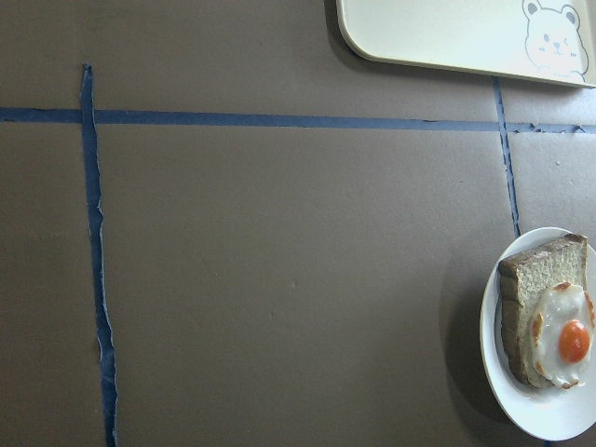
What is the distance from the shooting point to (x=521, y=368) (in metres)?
0.402

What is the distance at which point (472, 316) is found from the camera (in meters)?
0.419

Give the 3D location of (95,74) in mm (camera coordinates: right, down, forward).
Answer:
(-144, -107, 307)

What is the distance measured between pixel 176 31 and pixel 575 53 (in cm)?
47.4

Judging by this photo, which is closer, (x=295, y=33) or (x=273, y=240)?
(x=273, y=240)

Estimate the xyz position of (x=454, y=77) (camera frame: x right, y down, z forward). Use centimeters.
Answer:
(16.0, -15.2, 44.3)

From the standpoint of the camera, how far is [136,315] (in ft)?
0.990

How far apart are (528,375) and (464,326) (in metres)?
0.071

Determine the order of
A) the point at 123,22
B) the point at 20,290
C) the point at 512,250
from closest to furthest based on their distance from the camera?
the point at 20,290 < the point at 123,22 < the point at 512,250

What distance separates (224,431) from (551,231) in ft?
1.158

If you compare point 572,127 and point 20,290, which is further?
point 572,127

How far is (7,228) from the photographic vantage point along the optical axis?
27.7cm

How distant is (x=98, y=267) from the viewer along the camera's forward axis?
295 millimetres

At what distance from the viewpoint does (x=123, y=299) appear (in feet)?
0.983

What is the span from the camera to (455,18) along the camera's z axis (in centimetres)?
45.0

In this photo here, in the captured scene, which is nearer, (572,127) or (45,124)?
(45,124)

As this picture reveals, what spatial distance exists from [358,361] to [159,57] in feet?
0.951

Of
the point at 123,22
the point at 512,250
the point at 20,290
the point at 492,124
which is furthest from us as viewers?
the point at 492,124

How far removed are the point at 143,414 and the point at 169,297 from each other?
8.1 cm

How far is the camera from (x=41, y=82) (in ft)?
0.960

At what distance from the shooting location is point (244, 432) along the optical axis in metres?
0.323

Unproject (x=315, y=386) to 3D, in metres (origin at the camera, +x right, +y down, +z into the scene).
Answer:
(0.014, 0.129, 0.349)

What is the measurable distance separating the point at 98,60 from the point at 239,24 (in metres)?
0.115
